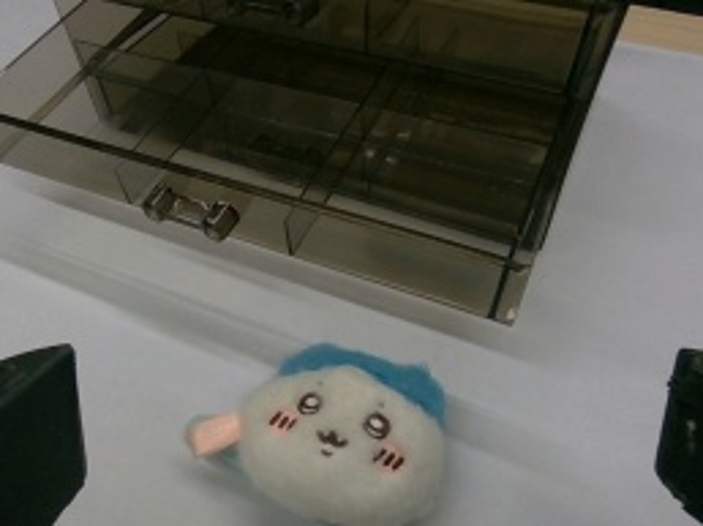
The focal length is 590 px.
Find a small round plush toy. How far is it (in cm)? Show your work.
Location: (333, 434)
Endpoints: (233, 411), (442, 460)
Size in the image = √((442 - 233)² + (460 - 411)²) = 215 px
Physical size ≈ 6.4 cm
Distance = focal length · physical size / size in the image = 590 · 6.4 / 215 = 17.6 cm
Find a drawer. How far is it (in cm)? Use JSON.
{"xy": [347, 132], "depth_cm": 24.1}
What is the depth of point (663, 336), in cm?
21.9
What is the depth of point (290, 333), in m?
0.230
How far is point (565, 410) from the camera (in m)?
0.204
